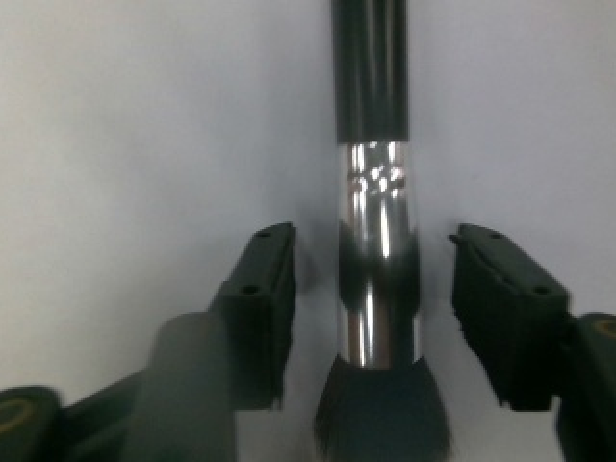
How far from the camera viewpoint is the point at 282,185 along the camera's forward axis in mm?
107

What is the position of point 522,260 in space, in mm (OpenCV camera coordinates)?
(39, 5, 73)

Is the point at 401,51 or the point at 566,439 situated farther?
the point at 401,51

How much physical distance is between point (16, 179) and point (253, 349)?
0.286ft

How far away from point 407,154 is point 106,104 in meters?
0.07

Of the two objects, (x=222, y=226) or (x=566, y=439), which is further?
(x=222, y=226)

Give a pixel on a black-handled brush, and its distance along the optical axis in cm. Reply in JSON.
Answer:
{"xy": [374, 239], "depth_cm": 9.1}

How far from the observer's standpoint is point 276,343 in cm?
7.0

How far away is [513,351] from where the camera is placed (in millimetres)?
67

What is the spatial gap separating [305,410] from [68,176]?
90 mm

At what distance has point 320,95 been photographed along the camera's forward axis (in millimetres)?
102

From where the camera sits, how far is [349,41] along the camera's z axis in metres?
0.09

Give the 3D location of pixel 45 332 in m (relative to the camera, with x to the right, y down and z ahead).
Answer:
(-0.074, 0.028, 0.123)

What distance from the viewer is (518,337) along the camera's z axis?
2.57 inches

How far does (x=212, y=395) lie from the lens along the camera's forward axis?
5.1 cm

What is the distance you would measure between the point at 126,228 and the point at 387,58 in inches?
3.09

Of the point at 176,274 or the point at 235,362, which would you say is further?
the point at 176,274

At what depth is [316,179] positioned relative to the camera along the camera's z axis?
0.348ft
